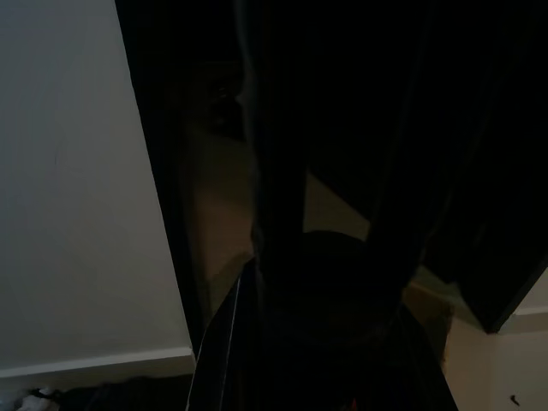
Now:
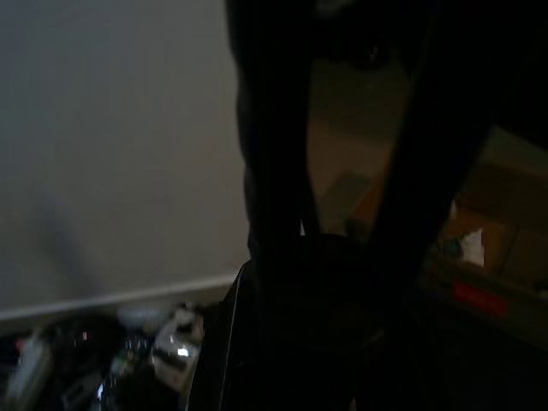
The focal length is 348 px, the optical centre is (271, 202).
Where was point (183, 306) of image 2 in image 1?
[36, 392]
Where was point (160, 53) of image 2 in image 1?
[54, 138]
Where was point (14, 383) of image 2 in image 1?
out of view
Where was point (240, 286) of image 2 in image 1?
on the gripper
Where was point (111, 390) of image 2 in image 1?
out of view
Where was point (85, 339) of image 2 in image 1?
out of view
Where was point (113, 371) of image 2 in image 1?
out of view
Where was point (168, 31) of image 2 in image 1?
[66, 121]
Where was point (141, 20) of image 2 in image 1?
[39, 106]
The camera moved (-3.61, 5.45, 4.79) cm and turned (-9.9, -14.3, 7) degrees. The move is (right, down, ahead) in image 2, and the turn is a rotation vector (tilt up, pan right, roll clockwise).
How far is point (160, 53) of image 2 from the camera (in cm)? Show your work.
Match in image 1: (54, 138)
Lens distortion: small
Corrected for the turn = (54, 138) rotated by (9.9, 14.3, -7) degrees = (146, 105)
Shift in y = 105 - 53 = 52 px
Pixels from centre = 105 - 202 = -97 px
Depth = (focal length × move down - pixels from centre × move ahead) / shift = (348 × 5.45 - (-97) × 4.79) / 52 = (1896.6 - (-464.63)) / 52 = 2361.23 / 52 = 45.4 cm
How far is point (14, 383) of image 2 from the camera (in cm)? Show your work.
Match in image 1: out of view, so can't triangulate
Estimated depth ≈ 80.0 cm
